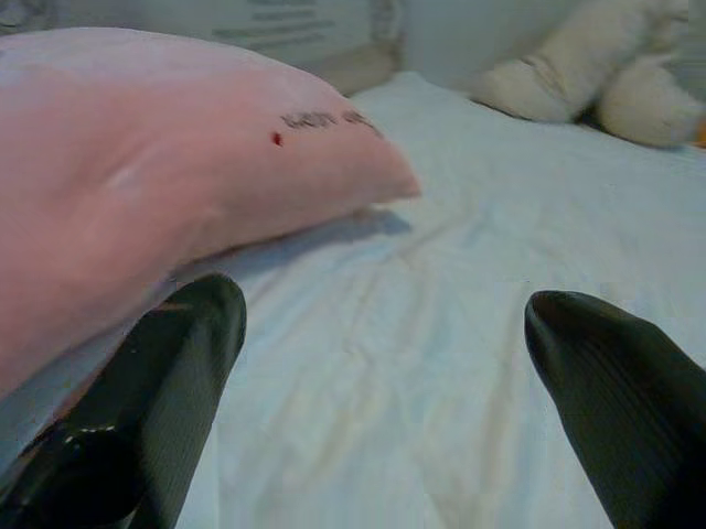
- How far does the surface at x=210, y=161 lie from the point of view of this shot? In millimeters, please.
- Around 273 millimeters
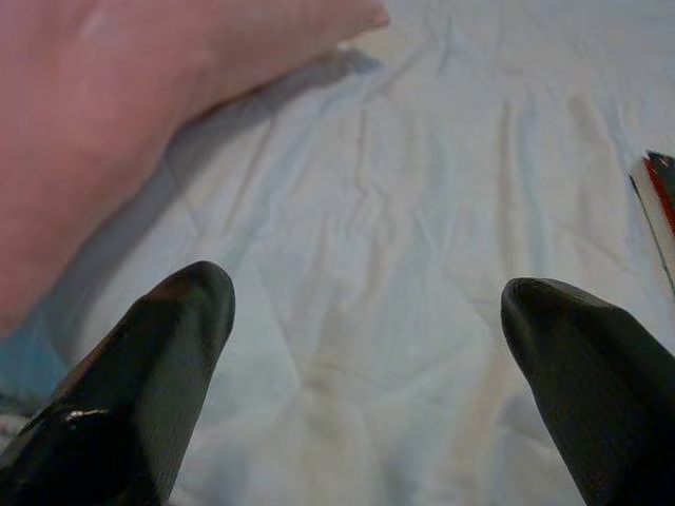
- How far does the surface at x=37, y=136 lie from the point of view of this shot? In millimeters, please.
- Around 179 millimeters
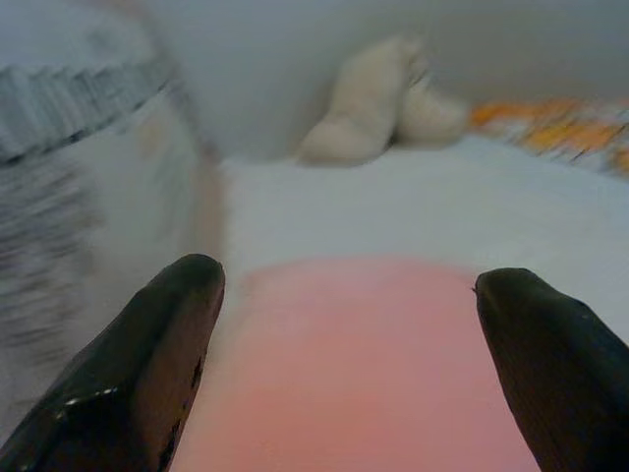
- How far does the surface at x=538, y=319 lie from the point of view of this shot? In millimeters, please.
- Around 75 millimeters
